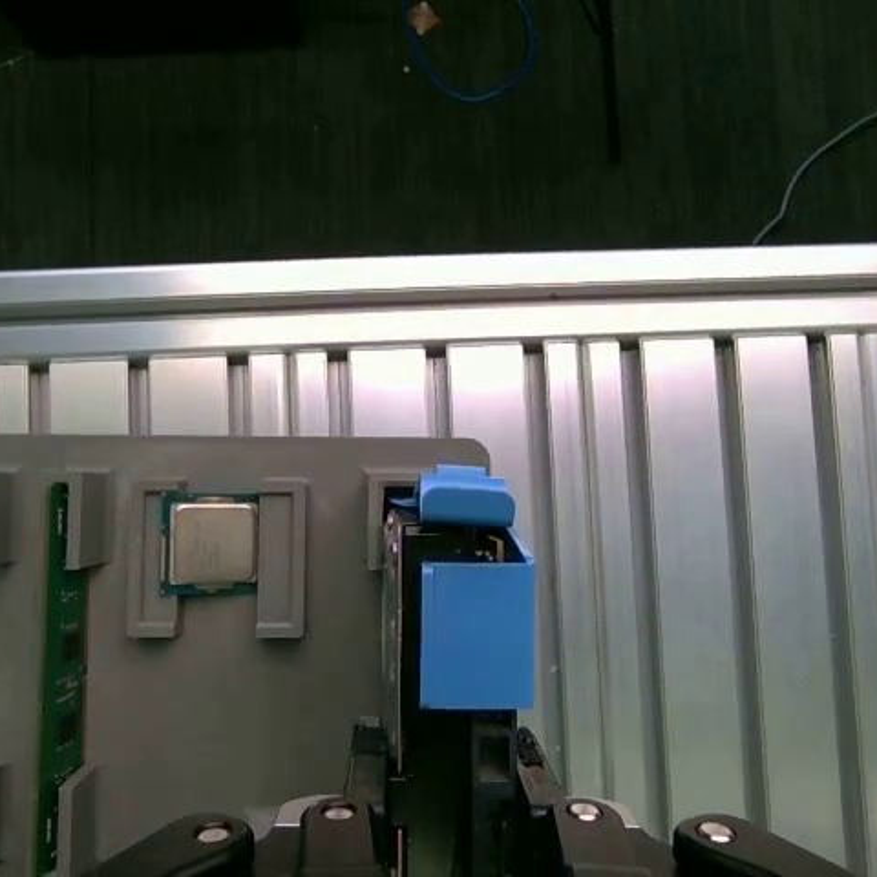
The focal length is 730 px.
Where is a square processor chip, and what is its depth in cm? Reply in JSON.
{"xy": [212, 543], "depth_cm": 26.7}
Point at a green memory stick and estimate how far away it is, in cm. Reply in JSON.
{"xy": [57, 678], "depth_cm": 25.2}
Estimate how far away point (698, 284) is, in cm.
29.7
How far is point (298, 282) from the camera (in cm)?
29.0
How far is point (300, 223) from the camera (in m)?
1.106
